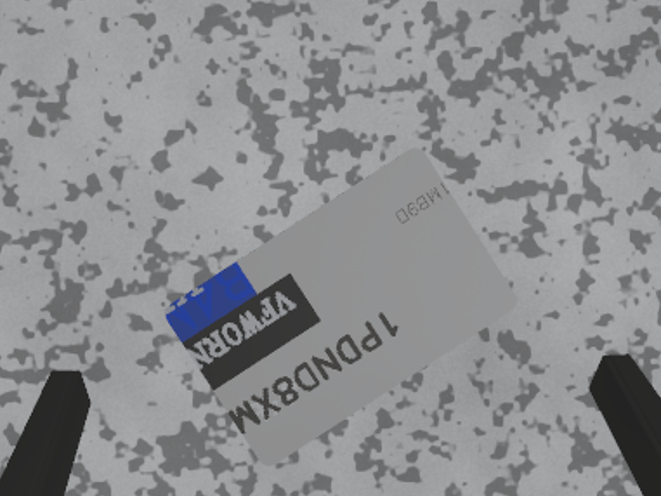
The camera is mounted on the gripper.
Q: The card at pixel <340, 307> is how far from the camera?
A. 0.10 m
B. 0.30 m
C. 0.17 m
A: C.
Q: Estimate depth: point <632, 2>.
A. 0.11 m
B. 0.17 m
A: B.
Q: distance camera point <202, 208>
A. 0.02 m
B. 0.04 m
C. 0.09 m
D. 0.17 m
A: D.
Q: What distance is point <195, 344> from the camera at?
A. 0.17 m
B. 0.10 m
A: A.
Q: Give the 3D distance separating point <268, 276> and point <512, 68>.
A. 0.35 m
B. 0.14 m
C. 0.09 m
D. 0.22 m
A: C.
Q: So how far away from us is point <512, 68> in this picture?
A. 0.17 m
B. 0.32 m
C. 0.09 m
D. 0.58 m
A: A.
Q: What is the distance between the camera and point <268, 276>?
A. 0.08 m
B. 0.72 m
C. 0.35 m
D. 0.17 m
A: D.
